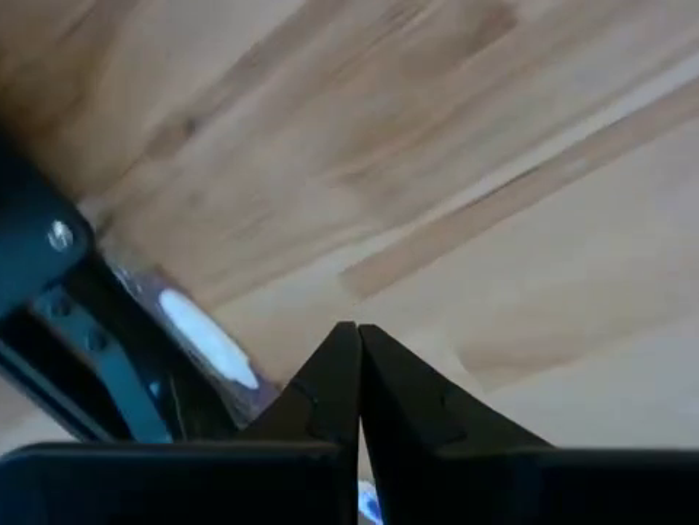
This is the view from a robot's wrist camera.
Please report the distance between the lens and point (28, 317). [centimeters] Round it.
21 centimeters.
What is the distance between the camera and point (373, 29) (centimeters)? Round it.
15 centimeters.
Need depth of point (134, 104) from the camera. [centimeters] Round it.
17 centimeters.
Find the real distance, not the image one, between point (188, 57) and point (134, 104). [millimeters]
27 millimeters.
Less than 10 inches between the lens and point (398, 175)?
Yep.
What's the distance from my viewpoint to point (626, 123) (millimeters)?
169 millimeters.
